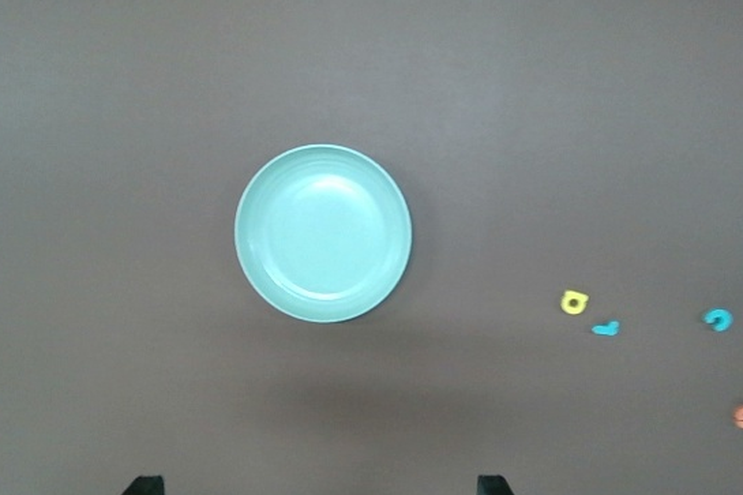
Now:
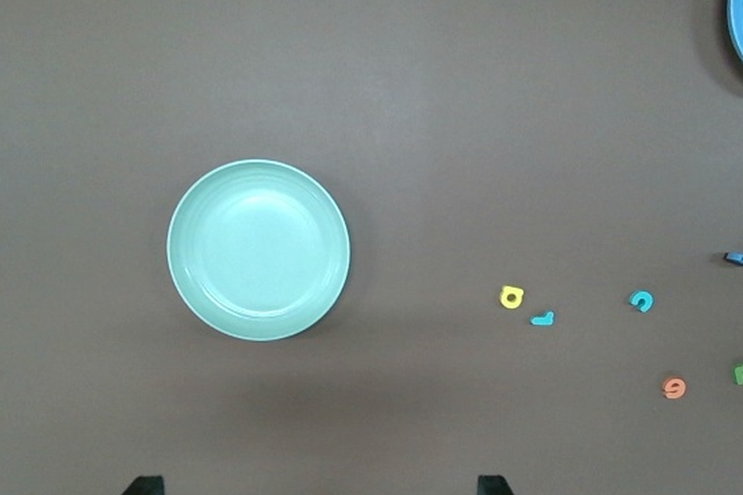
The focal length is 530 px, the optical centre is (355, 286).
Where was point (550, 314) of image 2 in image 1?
[614, 324]
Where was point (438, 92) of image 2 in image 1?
[514, 86]
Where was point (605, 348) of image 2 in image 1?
[672, 366]
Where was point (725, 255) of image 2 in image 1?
out of view
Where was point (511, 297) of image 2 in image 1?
[574, 303]
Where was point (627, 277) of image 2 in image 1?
[704, 293]
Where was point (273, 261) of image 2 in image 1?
[334, 245]
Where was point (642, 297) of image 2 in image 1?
[719, 316]
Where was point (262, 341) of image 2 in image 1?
[317, 323]
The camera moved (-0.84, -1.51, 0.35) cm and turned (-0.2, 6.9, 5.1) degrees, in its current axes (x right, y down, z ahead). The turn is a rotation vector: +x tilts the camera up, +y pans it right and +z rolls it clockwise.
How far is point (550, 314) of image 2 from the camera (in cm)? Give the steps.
Same point in image 1: (614, 324)
Lens distortion: small
Without the rotation = (614, 324) rotated by (0.2, -6.9, -5.1) degrees = (541, 301)
Shift in y = 301 - 314 = -13 px
Pixels from centre = 301 - 286 = 15 px
Depth = (focal length * move down - pixels from centre * move ahead) / shift = (530 * (-1.51) - 15 * 0.35) / (-13) = (-800.3 - 5.25) / (-13) = -805.55 / (-13) = 62.0 cm
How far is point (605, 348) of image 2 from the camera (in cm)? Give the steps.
Same point in image 1: (672, 366)
Lens distortion: small
Without the rotation = (672, 366) rotated by (0.2, -6.9, -5.1) degrees = (596, 335)
Shift in y = 335 - 348 = -13 px
Pixels from centre = 335 - 286 = 49 px
Depth = (focal length * move down - pixels from centre * move ahead) / shift = (530 * (-1.51) - 49 * 0.35) / (-13) = (-800.3 - 17.15) / (-13) = -817.45 / (-13) = 62.9 cm
